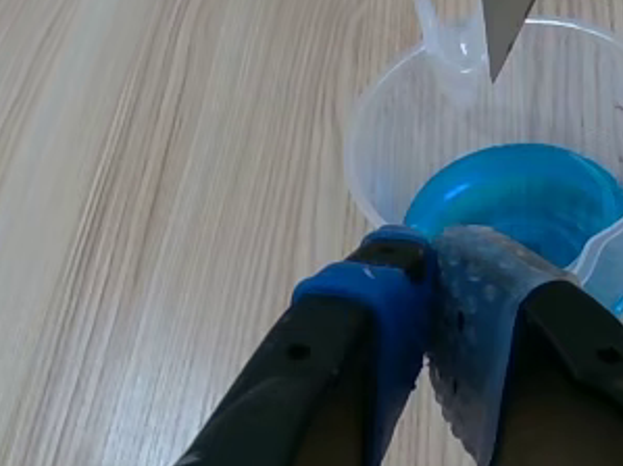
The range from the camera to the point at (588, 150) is 10.3 inches.
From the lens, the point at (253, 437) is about 3.1 inches away.
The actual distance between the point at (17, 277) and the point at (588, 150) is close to 9.4 inches.
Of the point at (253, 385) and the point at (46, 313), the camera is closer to the point at (253, 385).
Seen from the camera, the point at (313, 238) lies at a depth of 12.9 inches.
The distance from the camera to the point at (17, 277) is 14.0 inches.
